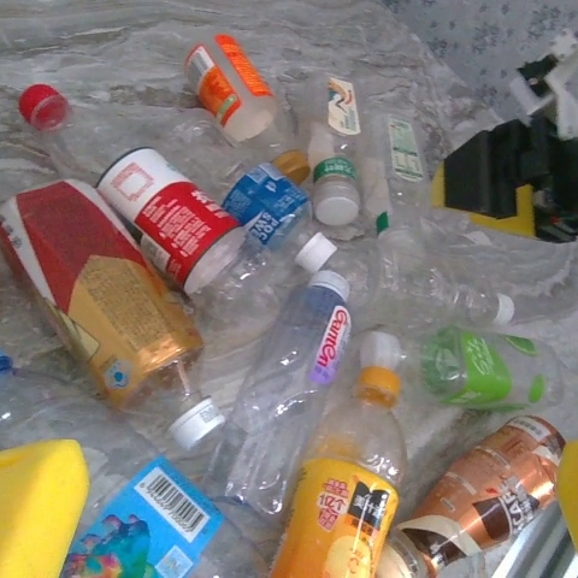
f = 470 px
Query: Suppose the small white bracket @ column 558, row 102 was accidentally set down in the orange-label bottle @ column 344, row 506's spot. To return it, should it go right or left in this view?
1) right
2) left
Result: 1)
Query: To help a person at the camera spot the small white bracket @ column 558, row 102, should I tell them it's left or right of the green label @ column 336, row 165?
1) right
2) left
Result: 1)
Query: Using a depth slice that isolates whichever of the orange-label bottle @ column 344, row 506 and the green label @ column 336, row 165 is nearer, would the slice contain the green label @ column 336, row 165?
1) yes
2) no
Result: 2)
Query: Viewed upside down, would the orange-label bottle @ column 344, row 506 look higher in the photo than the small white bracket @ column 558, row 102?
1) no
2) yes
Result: 2)
